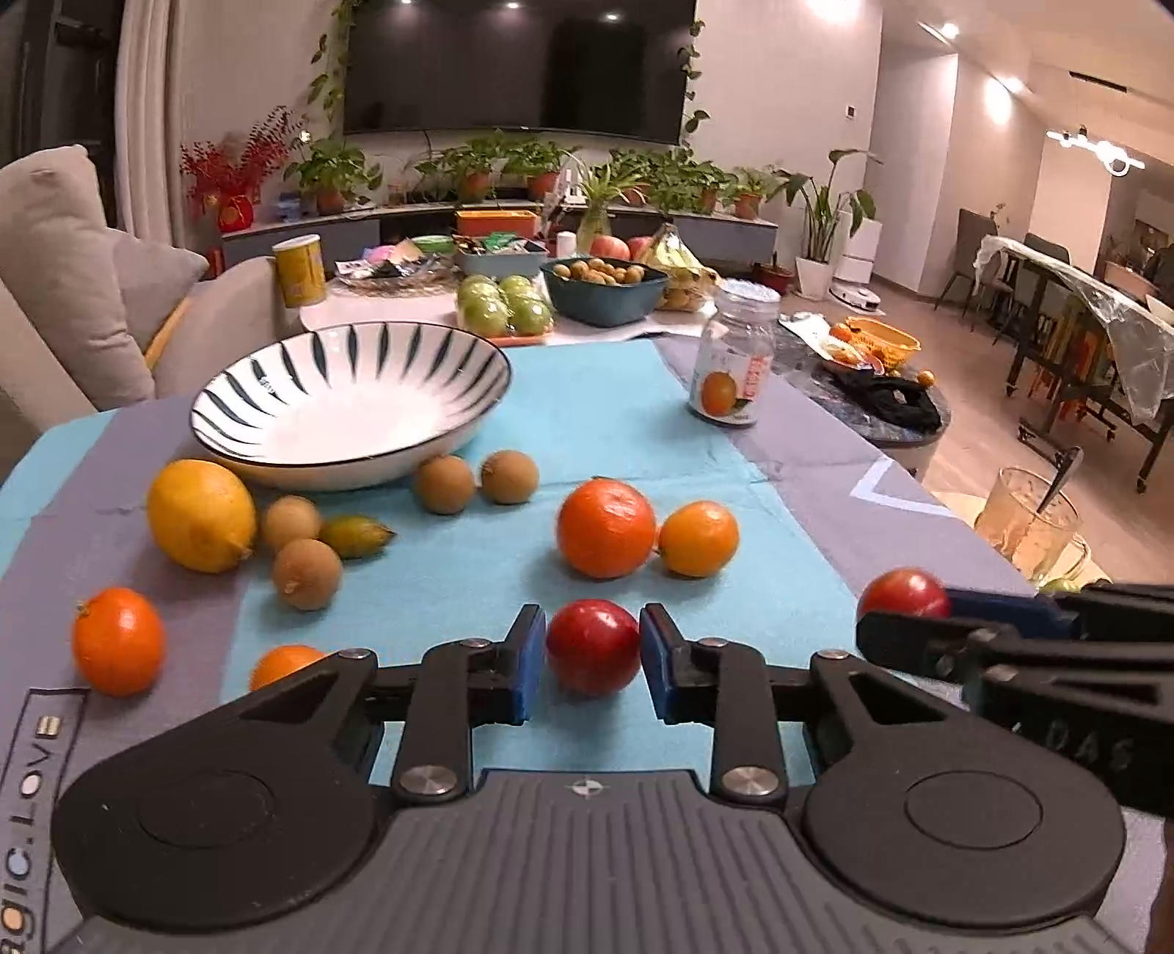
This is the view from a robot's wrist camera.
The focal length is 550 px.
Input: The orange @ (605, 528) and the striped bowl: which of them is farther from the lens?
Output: the striped bowl
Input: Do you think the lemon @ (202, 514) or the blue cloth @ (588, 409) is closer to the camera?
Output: the lemon
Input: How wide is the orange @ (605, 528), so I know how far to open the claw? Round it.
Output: ~4 centimetres
